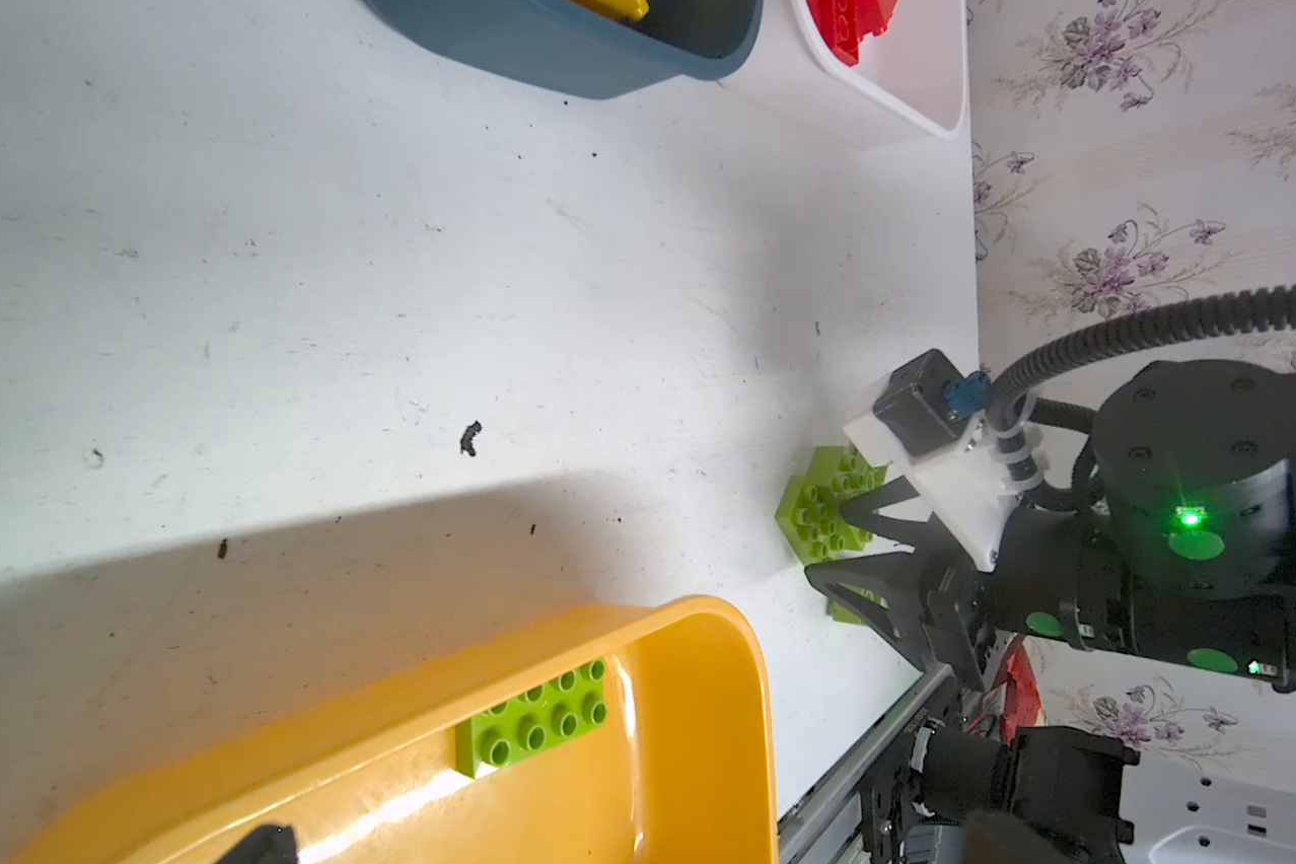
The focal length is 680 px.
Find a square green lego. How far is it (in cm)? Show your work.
Position in the image: (559, 710)
Opposite edges: (456, 758), (603, 691)
Size in pixels = √((603 − 456)² + (758 − 691)²) = 162 px
Actual size ≈ 6.1 cm
Depth = focal length × actual size / size in pixels = 680 × 6.1 / 162 = 25.6 cm
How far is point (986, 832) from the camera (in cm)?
9.0
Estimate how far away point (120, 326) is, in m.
0.17
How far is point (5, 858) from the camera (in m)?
0.15
